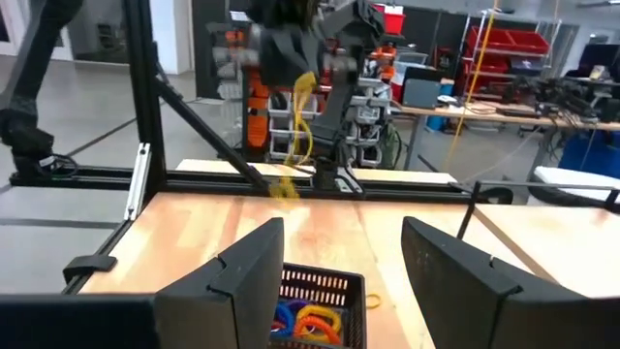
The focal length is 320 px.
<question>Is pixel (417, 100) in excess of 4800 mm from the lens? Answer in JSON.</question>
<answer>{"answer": false}</answer>
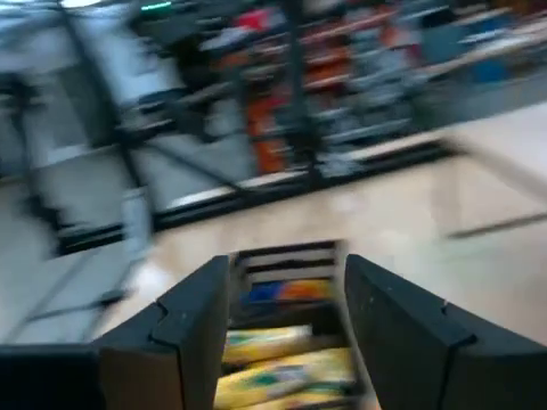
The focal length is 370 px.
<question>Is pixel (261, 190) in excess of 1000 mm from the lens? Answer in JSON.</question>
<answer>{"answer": false}</answer>
